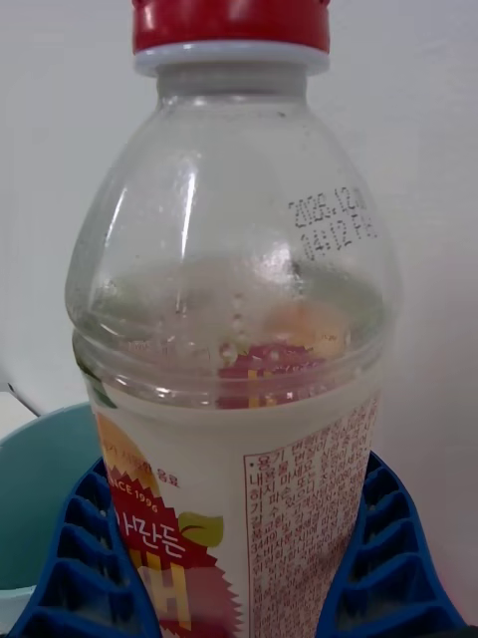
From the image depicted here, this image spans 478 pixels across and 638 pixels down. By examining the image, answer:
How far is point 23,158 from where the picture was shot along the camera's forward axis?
0.342 metres

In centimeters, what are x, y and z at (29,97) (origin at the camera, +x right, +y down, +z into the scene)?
(-15.9, -17.4, 29.9)

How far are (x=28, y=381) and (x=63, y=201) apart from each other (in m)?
0.426

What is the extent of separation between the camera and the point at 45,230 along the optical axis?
0.380 m

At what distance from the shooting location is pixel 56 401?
592 millimetres

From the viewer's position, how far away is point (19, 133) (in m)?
0.328

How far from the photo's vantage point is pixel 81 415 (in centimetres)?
33.6

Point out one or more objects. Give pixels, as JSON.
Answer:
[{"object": "bottle", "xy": [234, 380]}]

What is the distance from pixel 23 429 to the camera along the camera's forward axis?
1.045 ft

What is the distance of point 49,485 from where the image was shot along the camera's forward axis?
332 millimetres

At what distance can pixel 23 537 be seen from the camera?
0.319 metres

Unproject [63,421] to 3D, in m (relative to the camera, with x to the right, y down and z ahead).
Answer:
(-0.146, 0.084, 0.332)
